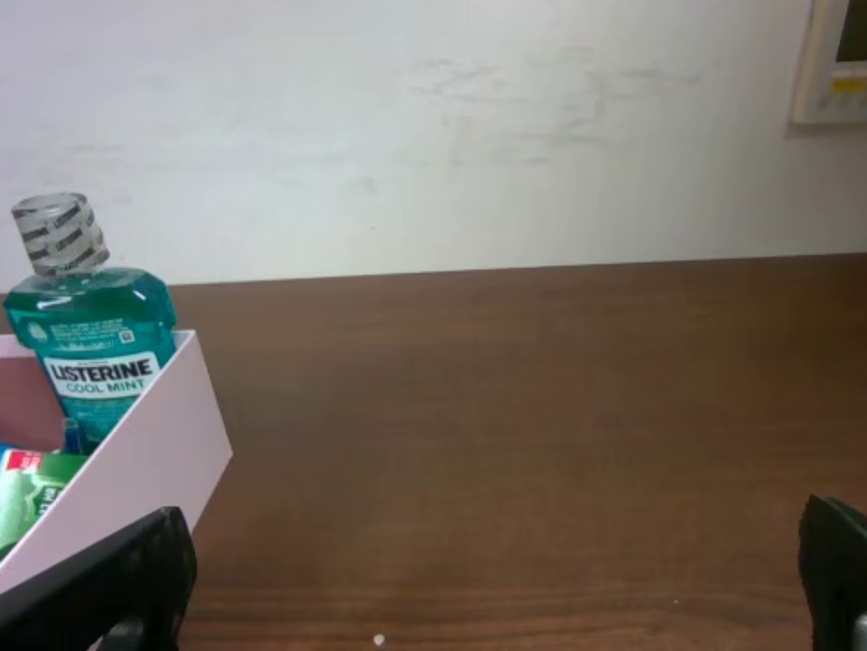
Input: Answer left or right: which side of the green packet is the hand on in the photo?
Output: right
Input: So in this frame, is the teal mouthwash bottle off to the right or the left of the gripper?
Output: left
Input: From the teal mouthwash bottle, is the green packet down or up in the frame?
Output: down
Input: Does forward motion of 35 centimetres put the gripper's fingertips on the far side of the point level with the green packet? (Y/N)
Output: Y
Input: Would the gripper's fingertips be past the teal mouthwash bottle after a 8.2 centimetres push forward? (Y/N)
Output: N
